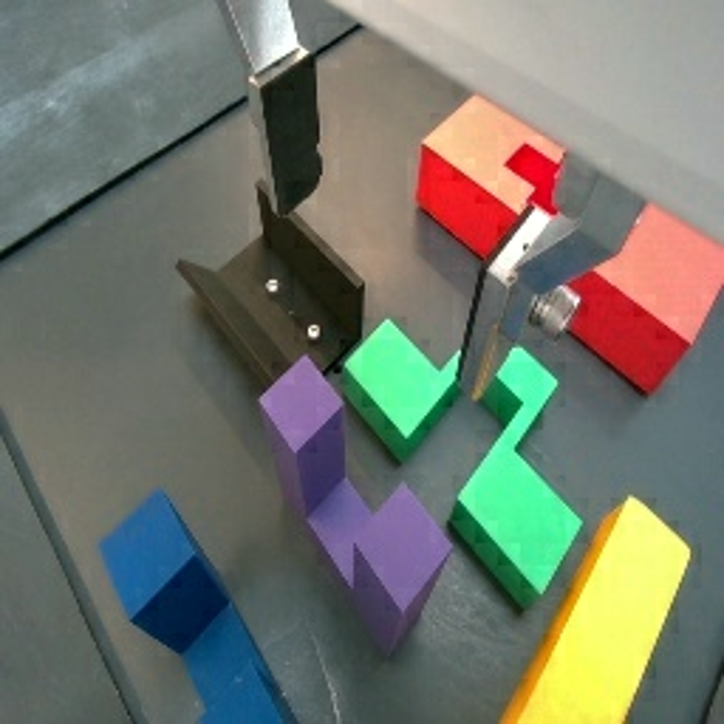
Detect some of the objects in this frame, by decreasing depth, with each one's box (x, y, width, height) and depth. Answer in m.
black metal bracket: [178, 181, 187, 204]; 0.364 m
red block: [419, 96, 305, 297]; 0.362 m
green block: [342, 320, 116, 141]; 0.298 m
green block: [450, 348, 133, 260]; 0.263 m
purple block: [308, 478, 65, 110]; 0.256 m
blue block: [184, 602, 90, 99]; 0.225 m
yellow block: [503, 498, 187, 226]; 0.221 m
purple block: [260, 356, 85, 162]; 0.210 m
purple block: [354, 484, 98, 169]; 0.183 m
blue block: [102, 489, 127, 164]; 0.178 m

